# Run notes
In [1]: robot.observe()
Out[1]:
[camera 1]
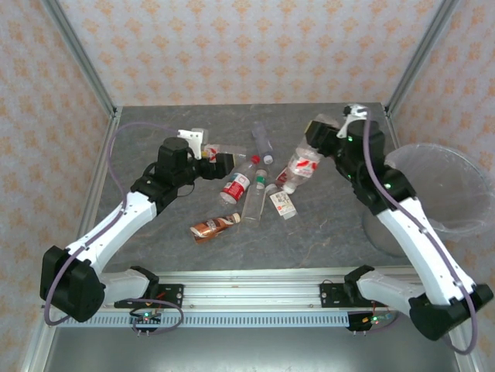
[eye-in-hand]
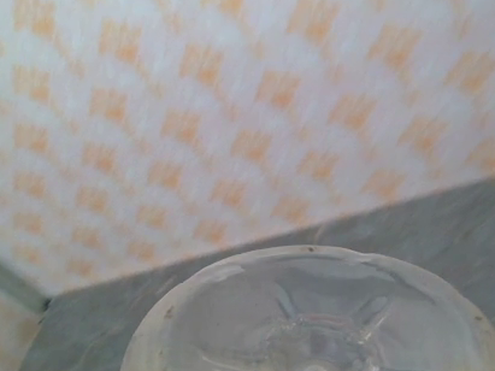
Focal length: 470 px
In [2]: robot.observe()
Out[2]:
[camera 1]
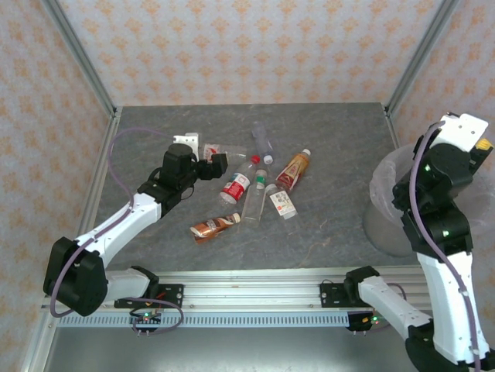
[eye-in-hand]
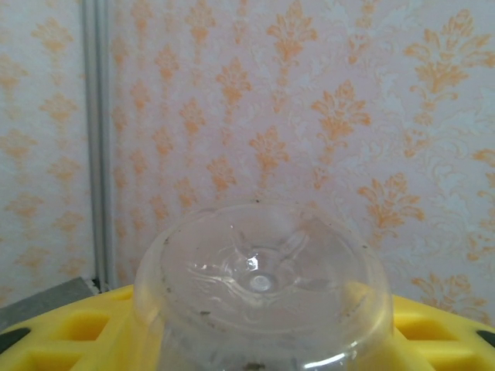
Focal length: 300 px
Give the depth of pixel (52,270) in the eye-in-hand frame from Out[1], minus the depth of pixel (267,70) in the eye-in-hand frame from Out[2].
592 mm
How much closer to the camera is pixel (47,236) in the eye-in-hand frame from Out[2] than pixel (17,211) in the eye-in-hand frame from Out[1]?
183 mm
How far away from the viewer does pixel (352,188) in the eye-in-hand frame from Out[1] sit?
approximately 654 mm
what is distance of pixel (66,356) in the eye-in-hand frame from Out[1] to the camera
approximately 778 mm
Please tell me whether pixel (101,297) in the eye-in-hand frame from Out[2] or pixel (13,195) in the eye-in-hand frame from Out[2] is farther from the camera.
pixel (13,195) in the eye-in-hand frame from Out[2]
